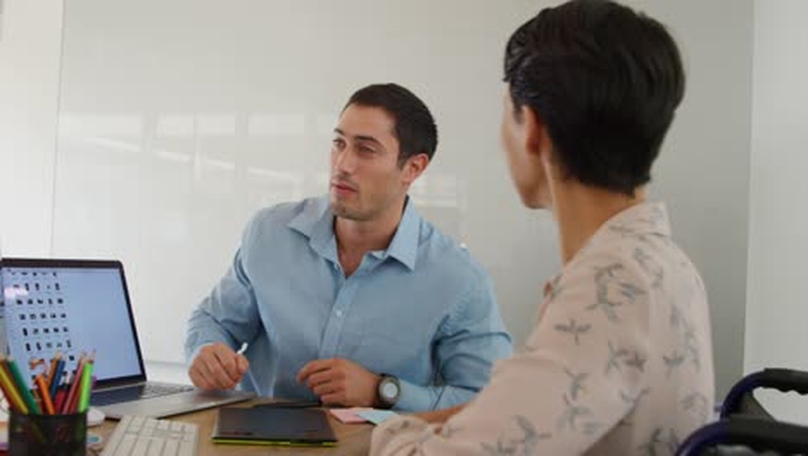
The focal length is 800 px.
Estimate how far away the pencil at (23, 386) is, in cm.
88.2
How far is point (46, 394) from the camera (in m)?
0.902
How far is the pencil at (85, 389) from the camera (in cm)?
90.8
